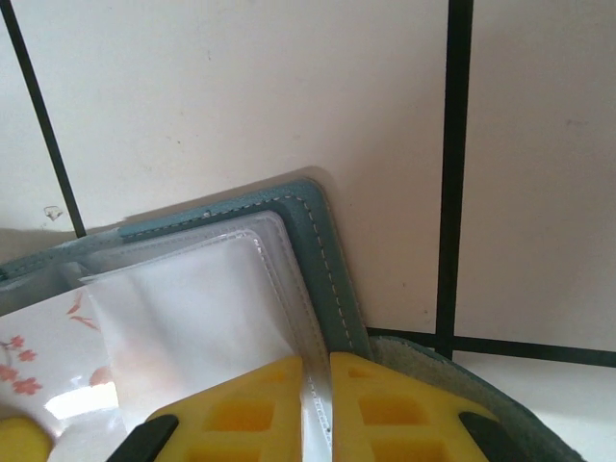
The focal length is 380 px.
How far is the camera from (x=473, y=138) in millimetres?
70

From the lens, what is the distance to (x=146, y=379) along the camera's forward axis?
104mm

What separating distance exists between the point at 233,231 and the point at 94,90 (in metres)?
0.048

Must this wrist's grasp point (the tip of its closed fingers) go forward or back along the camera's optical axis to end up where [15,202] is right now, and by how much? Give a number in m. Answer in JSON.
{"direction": "forward", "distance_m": 0.019}

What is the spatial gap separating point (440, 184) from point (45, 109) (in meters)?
0.098

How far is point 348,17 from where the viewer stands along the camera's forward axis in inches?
2.69

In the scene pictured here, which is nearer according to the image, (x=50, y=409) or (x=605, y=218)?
(x=605, y=218)

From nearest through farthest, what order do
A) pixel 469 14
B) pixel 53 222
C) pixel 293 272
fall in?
pixel 469 14 → pixel 293 272 → pixel 53 222

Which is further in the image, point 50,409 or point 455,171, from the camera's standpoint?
point 50,409

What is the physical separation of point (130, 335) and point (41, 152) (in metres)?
0.055

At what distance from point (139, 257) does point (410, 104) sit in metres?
0.074

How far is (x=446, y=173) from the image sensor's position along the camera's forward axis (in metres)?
0.073

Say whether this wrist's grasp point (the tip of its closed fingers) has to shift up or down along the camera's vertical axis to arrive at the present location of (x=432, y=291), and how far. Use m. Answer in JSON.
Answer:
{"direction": "up", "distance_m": 0.022}

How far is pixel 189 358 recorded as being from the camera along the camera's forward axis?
0.100 metres

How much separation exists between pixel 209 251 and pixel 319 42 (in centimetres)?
5.0

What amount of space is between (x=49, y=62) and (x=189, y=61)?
39 mm

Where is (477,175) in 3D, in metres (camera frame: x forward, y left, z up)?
(0.072, -0.032, 0.011)

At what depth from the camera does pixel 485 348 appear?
0.085 meters

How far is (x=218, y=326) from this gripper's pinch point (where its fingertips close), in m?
0.027

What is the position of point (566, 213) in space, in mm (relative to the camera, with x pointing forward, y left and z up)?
(70, -48, 4)

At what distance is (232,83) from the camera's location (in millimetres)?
79

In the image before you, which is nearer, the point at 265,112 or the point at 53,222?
the point at 265,112

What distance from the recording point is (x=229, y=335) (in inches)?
3.70

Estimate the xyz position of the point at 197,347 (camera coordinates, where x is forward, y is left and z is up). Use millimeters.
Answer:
(98, 28, -29)

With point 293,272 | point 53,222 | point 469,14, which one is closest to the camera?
point 469,14

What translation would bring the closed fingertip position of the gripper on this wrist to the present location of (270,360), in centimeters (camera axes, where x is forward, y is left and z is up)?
(0.0, 1.1, 0.4)

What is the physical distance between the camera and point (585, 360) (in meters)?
0.079
